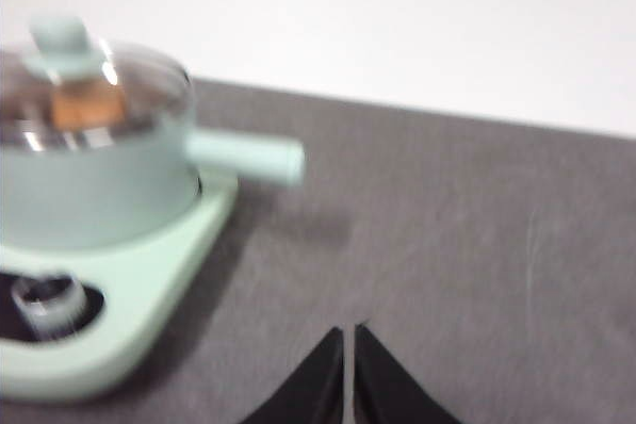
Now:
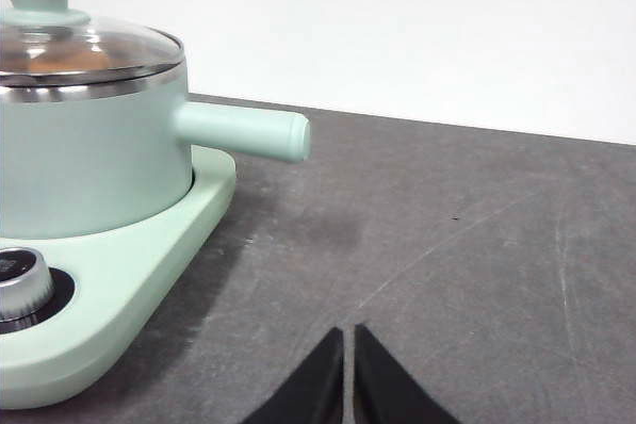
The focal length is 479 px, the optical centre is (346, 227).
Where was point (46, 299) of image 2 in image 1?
[82, 314]
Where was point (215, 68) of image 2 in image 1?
[214, 55]
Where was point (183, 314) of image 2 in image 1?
[194, 311]
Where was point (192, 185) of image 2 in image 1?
[199, 193]
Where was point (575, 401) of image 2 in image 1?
[527, 389]
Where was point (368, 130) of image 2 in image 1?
[361, 120]
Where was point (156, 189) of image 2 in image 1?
[168, 204]
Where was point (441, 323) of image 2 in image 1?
[418, 318]
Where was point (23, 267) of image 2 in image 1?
[64, 286]
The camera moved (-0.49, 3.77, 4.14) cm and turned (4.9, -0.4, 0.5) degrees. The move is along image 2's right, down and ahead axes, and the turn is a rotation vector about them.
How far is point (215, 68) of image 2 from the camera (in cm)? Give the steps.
In image 1: (214, 55)
Lens distortion: small
Corrected for the turn = (214, 55) rotated by (-4.9, 0.4, -0.5) degrees = (220, 101)
Disparity in y = 101 - 68 = 33 px
Pixels from centre = 101 - 227 = -126 px
Depth = (focal length * move down - pixels from centre * move ahead) / disparity = (479 * 3.77 - (-126) * 4.14) / 33 = (1805.83 - (-521.64)) / 33 = 2327.47 / 33 = 70.5 cm
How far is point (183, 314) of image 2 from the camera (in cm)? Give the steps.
In image 1: (194, 311)
Lens distortion: small
Corrected for the turn = (194, 311) rotated by (-4.9, 0.4, -0.5) degrees = (196, 355)
Disparity in y = 355 - 314 = 41 px
Pixels from centre = 355 - 227 = 128 px
Depth = (focal length * move down - pixels from centre * move ahead) / disparity = (479 * 3.77 - 128 * 4.14) / 41 = (1805.83 - 529.92) / 41 = 1275.91 / 41 = 31.1 cm
